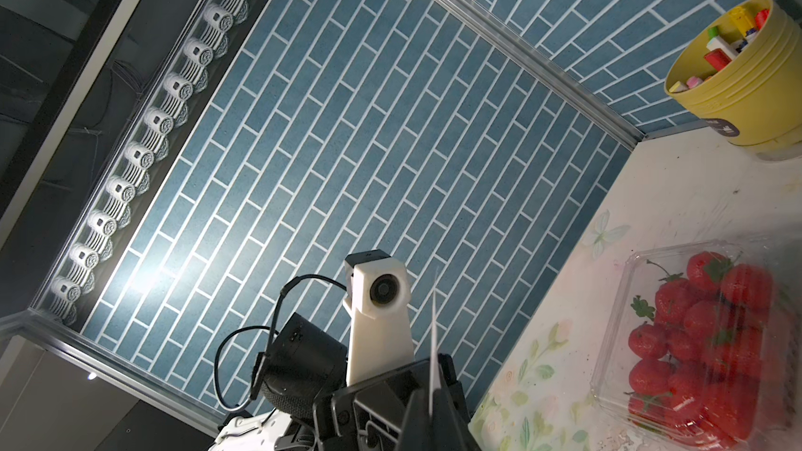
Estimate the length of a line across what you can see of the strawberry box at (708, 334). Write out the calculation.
Physical size ≈ 20.0 cm
Opposite edges: (679, 446), (733, 242)
Apparent size = √((733 - 679)² + (446 - 242)²) = 211 px
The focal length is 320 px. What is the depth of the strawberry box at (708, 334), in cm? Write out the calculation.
Distance = focal length × physical size / apparent size = 320 × 20.0 / 211 = 30.3 cm
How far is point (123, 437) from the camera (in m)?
0.722
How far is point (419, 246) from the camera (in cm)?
73.6
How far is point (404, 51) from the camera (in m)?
0.707
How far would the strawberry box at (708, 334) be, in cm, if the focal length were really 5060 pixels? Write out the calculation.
Distance = focal length × physical size / apparent size = 5060 × 20.0 / 211 = 479.6 cm
